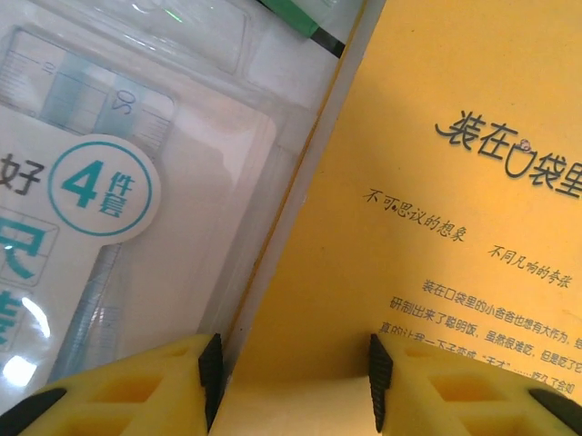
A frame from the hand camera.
Let me check the distance from point [253, 409] to point [221, 341]. Report lengths in centimeters. Roughly is fine.
Answer:
Roughly 2 cm in a straight line.
How far is point [554, 265] from where the picture was taken? Report lengths in centimeters. Roughly is fine.
Answer:
Estimated at 10 cm.
how far away is point [265, 258] from point [50, 139]
Report lengths in centimeters. Roughly is fine.
Answer:
The distance is about 5 cm.
Determine whether point [390, 111] is located at a distance greater than 3.6 cm from the camera.
Answer:
yes
Estimate the distance that separates point [390, 111] and point [554, 265]. Report lengths in centimeters. Roughly is fine.
Answer:
It's about 7 cm.
What is the distance between the camera and point [265, 258]? Report lengths in centimeters. Roughly is fine.
Answer:
Its depth is about 9 cm.
Please report the distance between the lens and point [355, 146]. Report lengths in centimeters. Roughly is fine.
Answer:
The camera is 8 cm from point [355, 146].
closest to cam between point [221, 341] and point [50, 139]?
Answer:
That's point [50, 139].
